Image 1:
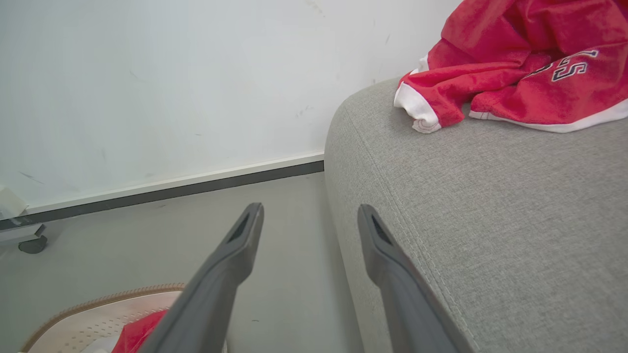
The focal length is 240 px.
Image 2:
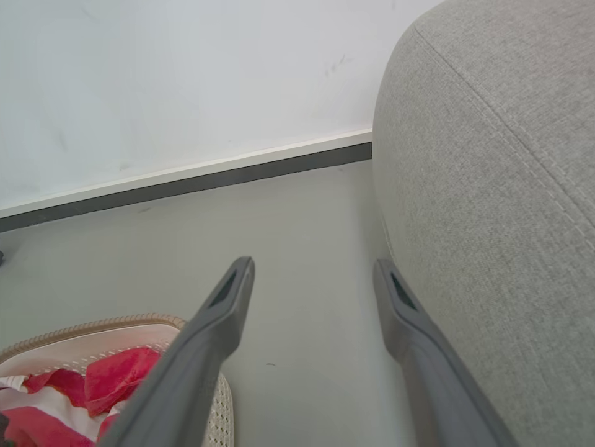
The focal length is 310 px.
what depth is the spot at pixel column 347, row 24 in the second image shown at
49.8 cm
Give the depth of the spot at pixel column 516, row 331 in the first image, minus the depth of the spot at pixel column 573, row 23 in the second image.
-3.9 cm
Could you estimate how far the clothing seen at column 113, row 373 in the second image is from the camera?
34.0 cm
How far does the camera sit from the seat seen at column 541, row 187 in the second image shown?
12.4 cm
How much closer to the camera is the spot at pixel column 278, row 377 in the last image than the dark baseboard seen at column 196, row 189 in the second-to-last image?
34.9 cm
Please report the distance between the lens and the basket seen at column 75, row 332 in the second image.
34.3 cm
